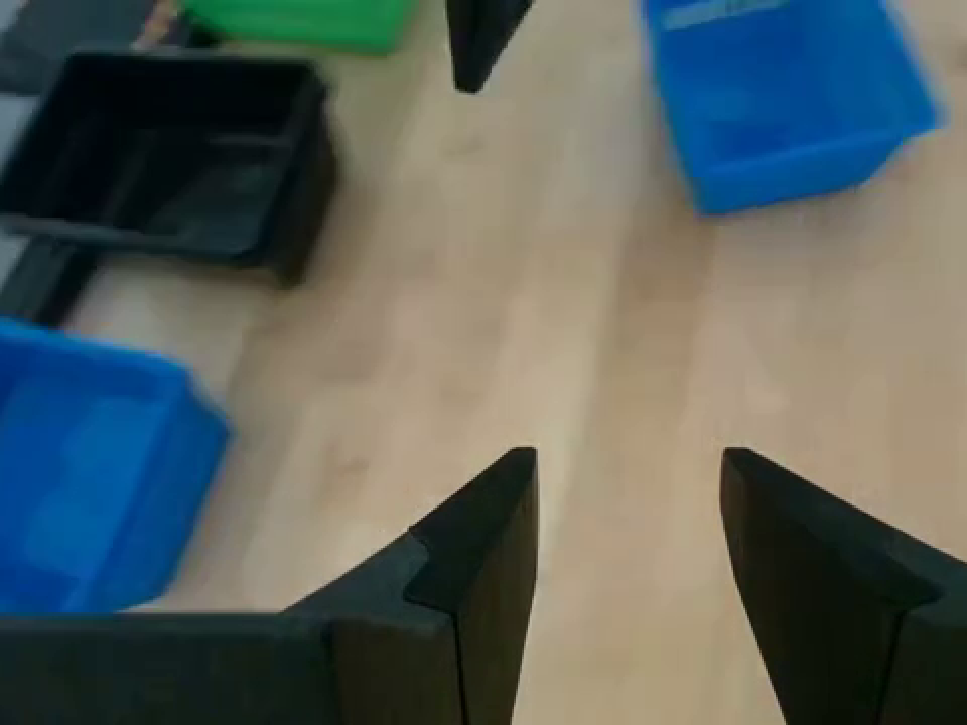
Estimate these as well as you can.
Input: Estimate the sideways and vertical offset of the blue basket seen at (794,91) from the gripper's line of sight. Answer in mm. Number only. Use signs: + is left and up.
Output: -114, 77
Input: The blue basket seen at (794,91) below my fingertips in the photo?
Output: no
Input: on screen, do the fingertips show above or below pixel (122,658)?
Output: above
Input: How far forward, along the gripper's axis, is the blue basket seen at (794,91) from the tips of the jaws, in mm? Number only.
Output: 297
